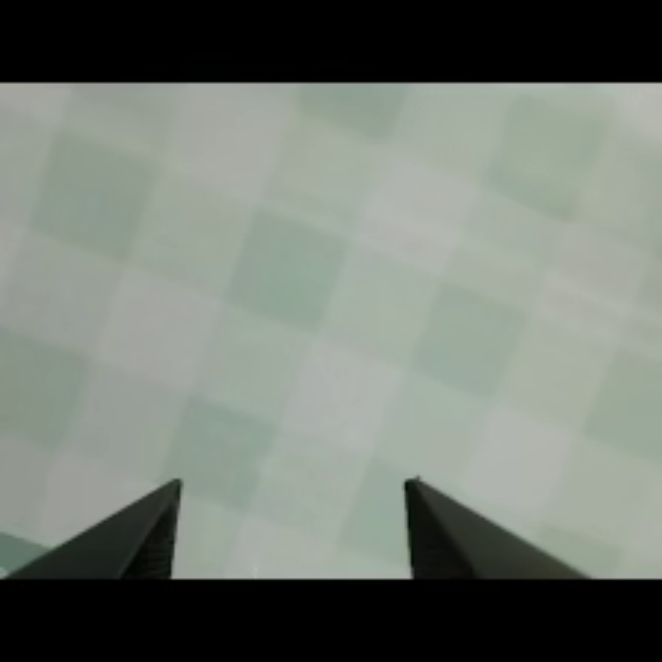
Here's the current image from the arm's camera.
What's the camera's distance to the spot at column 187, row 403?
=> The spot at column 187, row 403 lies at roughly 27.9 cm from the camera.
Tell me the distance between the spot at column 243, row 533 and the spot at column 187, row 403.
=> The distance separating the spot at column 243, row 533 and the spot at column 187, row 403 is roughly 6.1 cm.
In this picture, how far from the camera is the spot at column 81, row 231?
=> Measured from the camera, the spot at column 81, row 231 is 26.8 cm away.
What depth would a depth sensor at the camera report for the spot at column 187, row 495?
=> Seen from the camera, the spot at column 187, row 495 lies at a depth of 28.4 cm.
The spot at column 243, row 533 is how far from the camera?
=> The camera sees the spot at column 243, row 533 at a depth of 28.8 cm.
